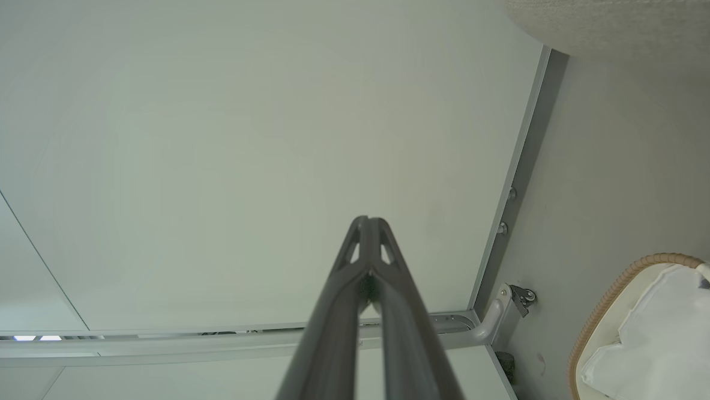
The point at (281, 214) and the point at (338, 53): which is further from the camera? Out of the point at (281, 214) and the point at (338, 53), the one further from the camera is the point at (281, 214).
How far would I have to move to get from the point at (481, 340) to the point at (307, 293) in a straight line? The 3D distance between the point at (481, 340) and the point at (307, 293) comes to 0.491 m.
depth of the point at (275, 10) The camera is separated from the point at (275, 10) by 0.502 m.
Relative to the camera, is the point at (126, 239) farther off than the point at (248, 5)? Yes.
Distance between the point at (338, 53) and the point at (275, 10) please A straight line from the point at (338, 53) to the point at (275, 10) would be 0.126 m long.
Give the 3D distance separating the point at (126, 239) and the point at (281, 214). Measured point to point, the point at (126, 239) and the point at (281, 214) are 0.368 m apart.
